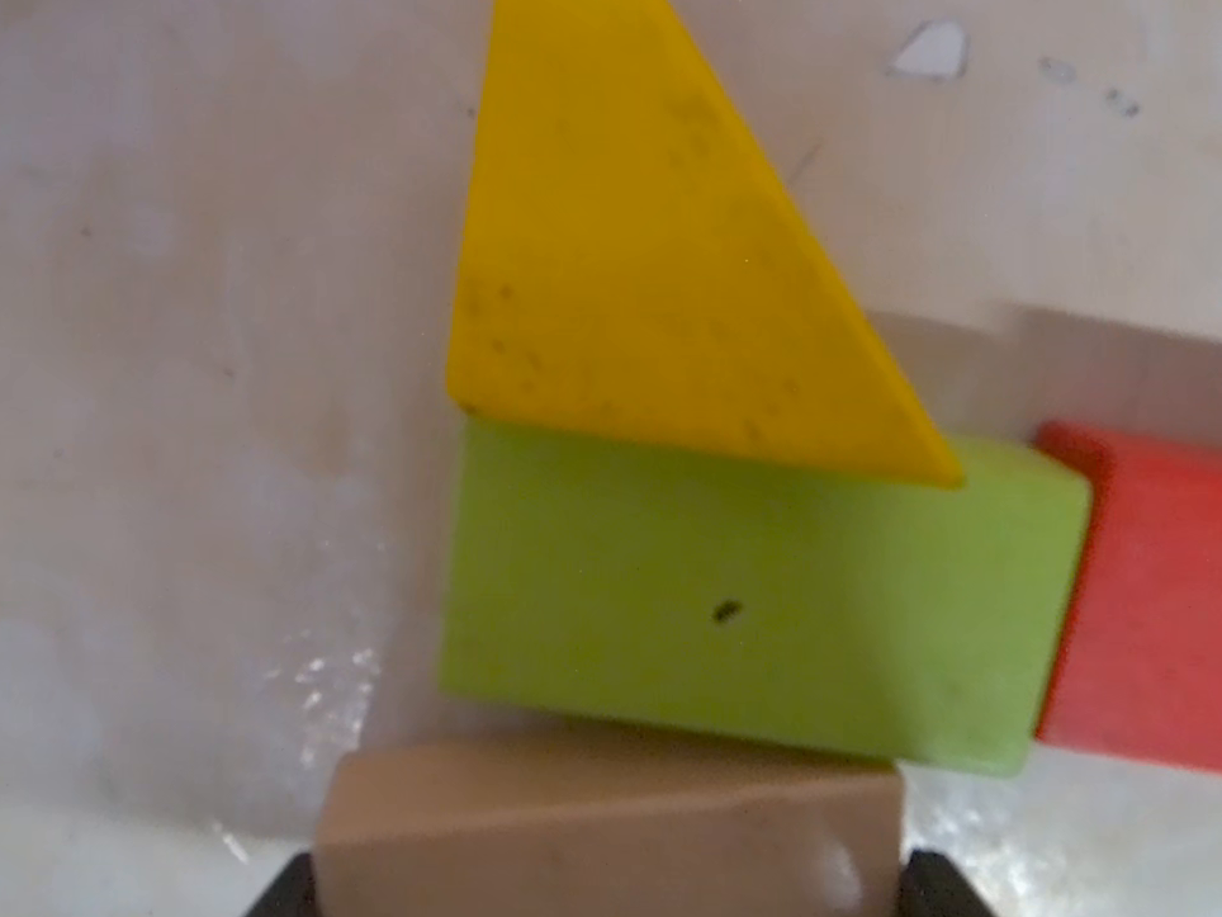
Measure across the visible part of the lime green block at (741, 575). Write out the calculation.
True span ~ 6.0 cm
Edge pixels: (454, 539), (1063, 616)
Apparent span = sqrt((1063 - 454)**2 + (616 - 539)**2) = 614 px
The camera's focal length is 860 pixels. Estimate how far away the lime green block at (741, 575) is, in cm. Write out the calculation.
Distance = focal length * true span / apparent span = 860 * 6.0 / 614 = 8.4 cm
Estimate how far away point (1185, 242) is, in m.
0.091
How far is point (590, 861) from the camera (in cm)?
8.6
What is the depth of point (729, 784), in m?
0.087
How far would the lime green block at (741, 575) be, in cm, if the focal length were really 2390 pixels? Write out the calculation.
Distance = focal length * true span / apparent span = 2390 * 6.0 / 614 = 23.4 cm
